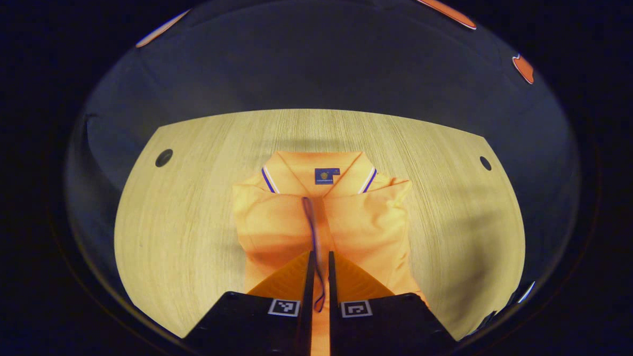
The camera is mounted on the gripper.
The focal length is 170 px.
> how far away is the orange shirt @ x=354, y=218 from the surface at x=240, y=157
Around 23.1 centimetres.
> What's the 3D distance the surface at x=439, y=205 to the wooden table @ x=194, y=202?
Around 42.3 centimetres.
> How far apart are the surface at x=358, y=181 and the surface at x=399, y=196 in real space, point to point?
Around 6.6 centimetres.
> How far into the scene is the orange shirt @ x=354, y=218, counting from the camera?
Around 21.5 centimetres.
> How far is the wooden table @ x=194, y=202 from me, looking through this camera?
Around 23.9 centimetres.
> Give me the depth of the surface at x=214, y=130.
Around 33.9 centimetres.
